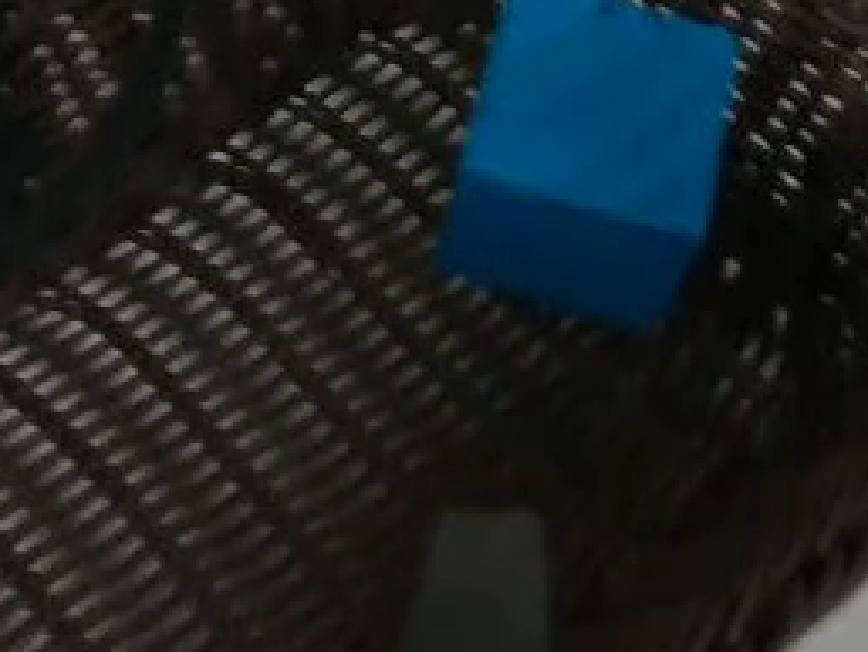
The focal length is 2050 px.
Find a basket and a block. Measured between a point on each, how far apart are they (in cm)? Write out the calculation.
Basket: pixel (38, 559), depth ≈ 50.7 cm
Block: pixel (585, 187), depth ≈ 49.6 cm
Gap in the image plane ≈ 16.2 cm
Depth gap = 50.7 - 49.6 = 1.1 cm
Total distance = √(gap in the image plane² + depth gap²) = √(16.2² + 1.1²) = 16.2 cm
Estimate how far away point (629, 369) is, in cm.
53.9
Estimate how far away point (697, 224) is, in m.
0.49
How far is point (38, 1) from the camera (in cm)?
48.2
